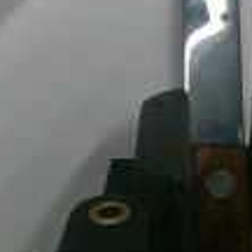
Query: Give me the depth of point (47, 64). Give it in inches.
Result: I'd estimate 4.9 inches.
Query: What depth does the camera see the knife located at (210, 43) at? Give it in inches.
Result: Somewhere near 4.2 inches.
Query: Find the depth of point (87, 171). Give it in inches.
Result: 4.5 inches.
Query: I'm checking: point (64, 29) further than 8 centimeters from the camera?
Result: Yes.
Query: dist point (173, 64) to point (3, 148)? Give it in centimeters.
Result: 4.3 centimeters or so.
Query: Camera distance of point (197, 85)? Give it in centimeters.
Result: Around 10.0 centimeters.
